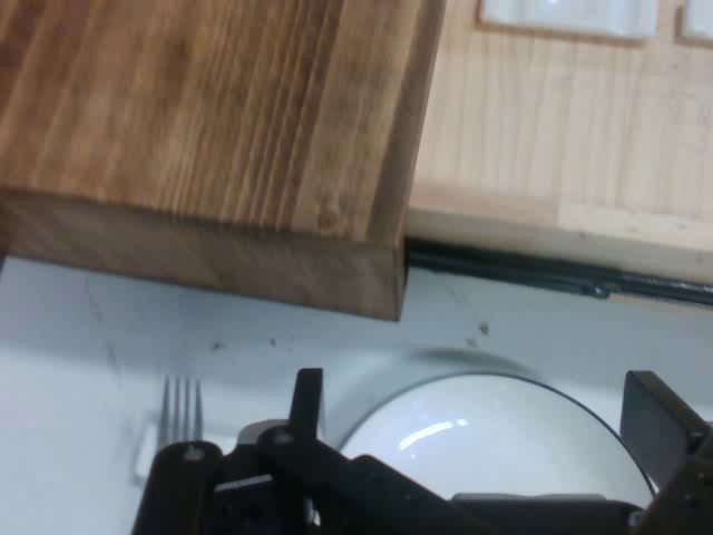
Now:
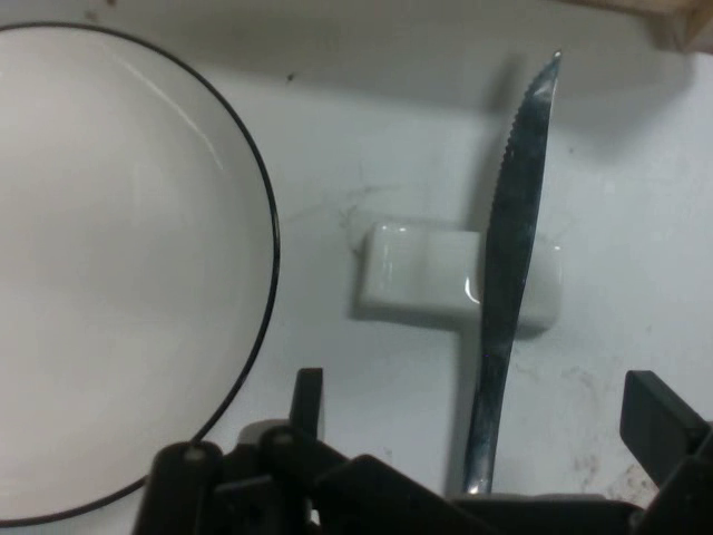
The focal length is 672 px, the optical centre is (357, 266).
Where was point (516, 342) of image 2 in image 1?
out of view
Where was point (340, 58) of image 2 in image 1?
[663, 368]
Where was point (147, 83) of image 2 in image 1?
[542, 400]
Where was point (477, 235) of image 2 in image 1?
out of view
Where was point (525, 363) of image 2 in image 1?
out of view
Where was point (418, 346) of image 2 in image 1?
out of view
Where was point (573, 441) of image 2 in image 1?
out of view
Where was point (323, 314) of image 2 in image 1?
out of view
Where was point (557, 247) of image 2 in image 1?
out of view
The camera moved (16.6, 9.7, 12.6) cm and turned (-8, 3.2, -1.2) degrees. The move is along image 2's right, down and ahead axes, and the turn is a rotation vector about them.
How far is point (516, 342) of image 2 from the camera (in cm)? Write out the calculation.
In image 1: out of view, so can't triangulate
Depth by eye ≈ 26.6 cm
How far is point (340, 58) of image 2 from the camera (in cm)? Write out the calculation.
In image 1: (663, 368)
Lens distortion: small
Corrected for the turn = (663, 368) rotated by (8, -3.2, 1.2) degrees = (614, 278)
Parallax in x = 614 − 340 = 274 px
Pixels from centre = 614 − 357 = 257 px
Depth = (focal length × move right − pixels from centre × move ahead) ÷ parallax = (672 × 16.6 − 257 × 12.6) ÷ 274 = (11155.2 − 3238.2) ÷ 274 = 7917 ÷ 274 = 28.9 cm
